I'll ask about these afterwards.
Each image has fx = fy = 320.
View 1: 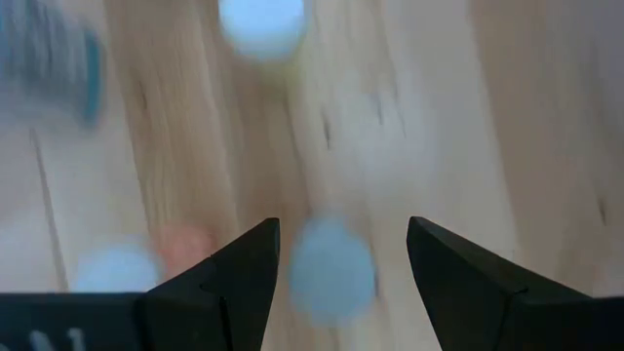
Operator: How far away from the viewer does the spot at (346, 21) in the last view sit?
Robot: From the lens, the spot at (346, 21) in the last view is about 16.1cm away.
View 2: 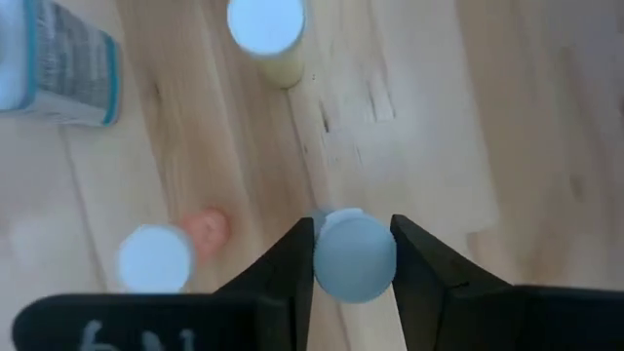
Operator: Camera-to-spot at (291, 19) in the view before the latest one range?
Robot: The camera is separated from the spot at (291, 19) in the view before the latest one by 9.9cm.
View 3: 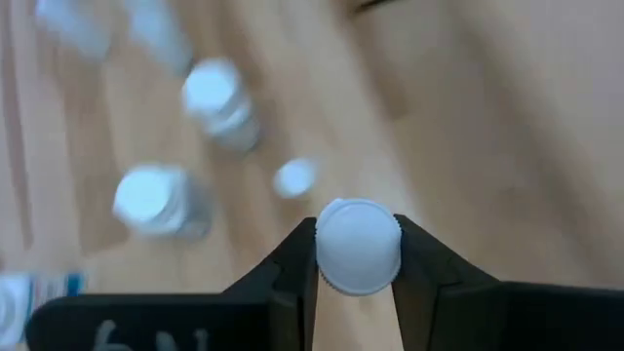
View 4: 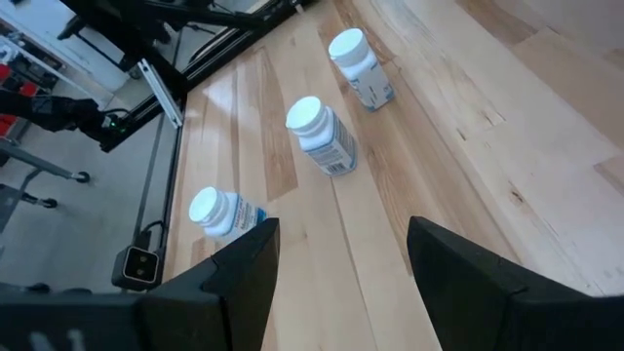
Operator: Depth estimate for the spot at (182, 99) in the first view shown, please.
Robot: The depth of the spot at (182, 99) in the first view shown is 15.8cm.
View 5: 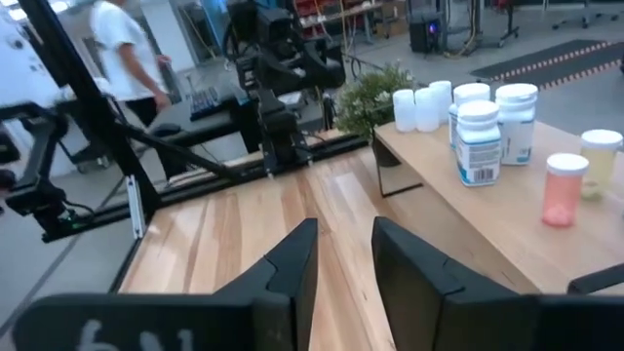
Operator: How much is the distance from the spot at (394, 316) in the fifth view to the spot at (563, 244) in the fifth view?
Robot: The real-world distance between the spot at (394, 316) in the fifth view and the spot at (563, 244) in the fifth view is approximately 26.4cm.
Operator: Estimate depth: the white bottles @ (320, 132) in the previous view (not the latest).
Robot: The range from the camera to the white bottles @ (320, 132) in the previous view (not the latest) is 31.1cm.
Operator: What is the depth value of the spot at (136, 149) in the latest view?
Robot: Judging by eye, the spot at (136, 149) in the latest view is 76.3cm from the camera.
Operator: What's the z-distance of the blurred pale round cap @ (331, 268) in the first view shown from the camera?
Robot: The distance from the camera to the blurred pale round cap @ (331, 268) in the first view shown is 10.4cm.
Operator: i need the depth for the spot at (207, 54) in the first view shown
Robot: The estimated depth of the spot at (207, 54) in the first view shown from the camera is 15.9cm.
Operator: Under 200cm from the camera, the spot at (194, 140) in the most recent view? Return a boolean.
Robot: True
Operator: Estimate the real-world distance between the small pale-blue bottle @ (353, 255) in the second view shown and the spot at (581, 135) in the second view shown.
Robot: The Euclidean distance from the small pale-blue bottle @ (353, 255) in the second view shown to the spot at (581, 135) in the second view shown measures 16.9cm.
